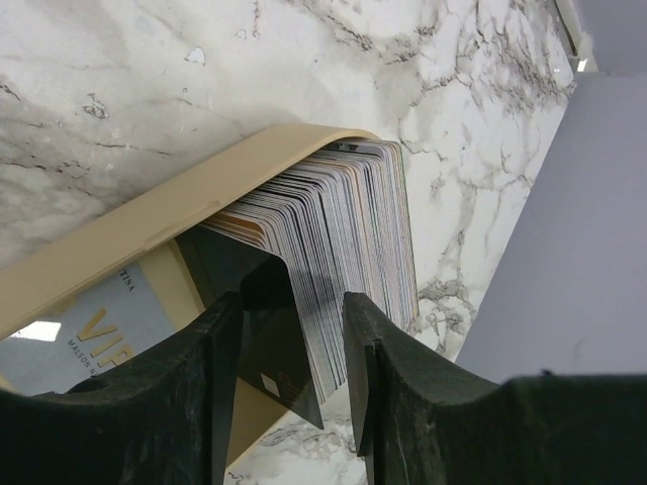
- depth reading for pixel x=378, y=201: 15.8 cm.
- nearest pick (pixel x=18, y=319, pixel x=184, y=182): Pixel x=18, y=319.
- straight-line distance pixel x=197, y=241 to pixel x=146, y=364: 7.4 cm.
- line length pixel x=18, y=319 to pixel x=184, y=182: 6.6 cm.
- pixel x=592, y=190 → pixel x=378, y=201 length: 32.7 cm.
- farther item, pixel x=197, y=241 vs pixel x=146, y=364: Pixel x=197, y=241.
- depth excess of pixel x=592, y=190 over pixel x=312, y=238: 25.6 cm.
